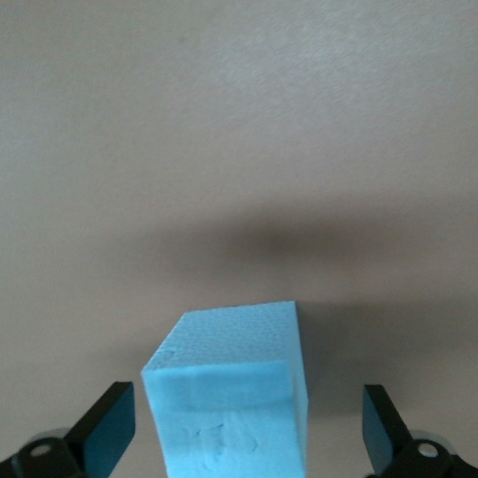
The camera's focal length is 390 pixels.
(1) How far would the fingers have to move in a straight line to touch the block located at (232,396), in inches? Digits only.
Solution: 1.2
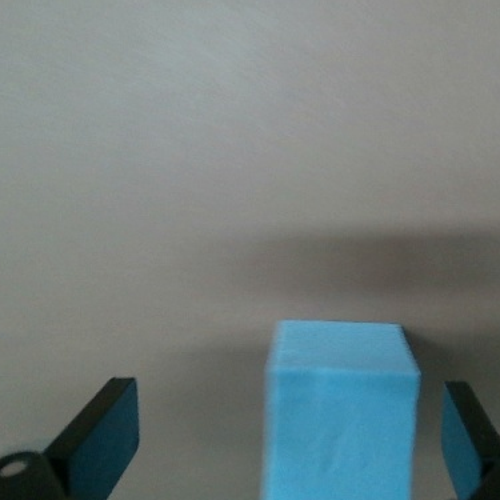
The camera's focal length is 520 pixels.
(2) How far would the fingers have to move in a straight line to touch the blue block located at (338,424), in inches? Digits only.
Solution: 1.0
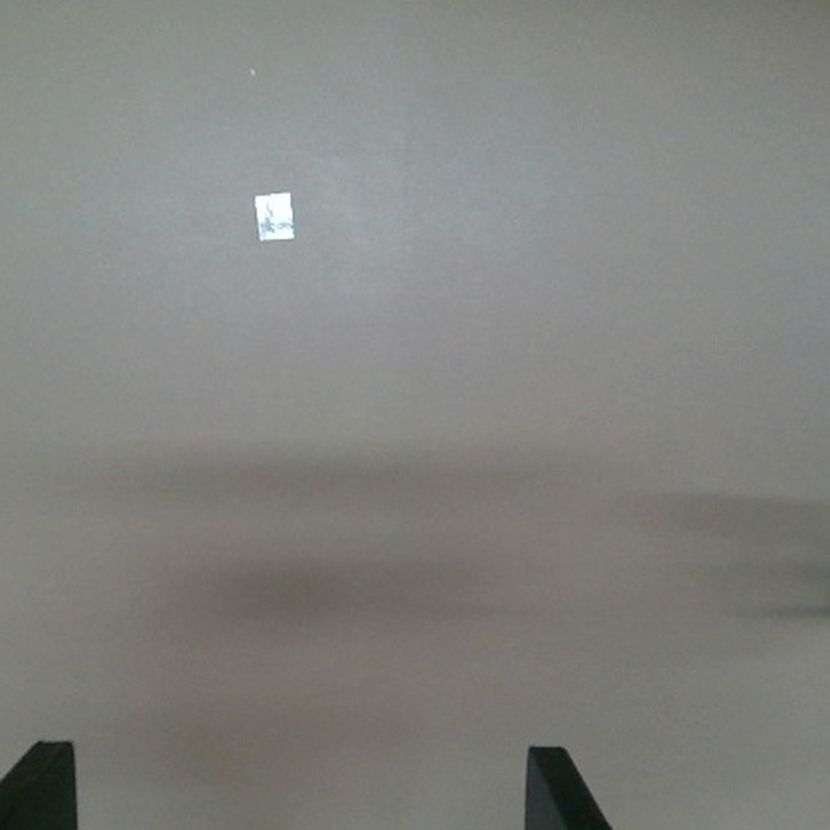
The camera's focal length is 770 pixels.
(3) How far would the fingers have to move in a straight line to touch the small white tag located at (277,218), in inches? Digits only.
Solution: 17.0
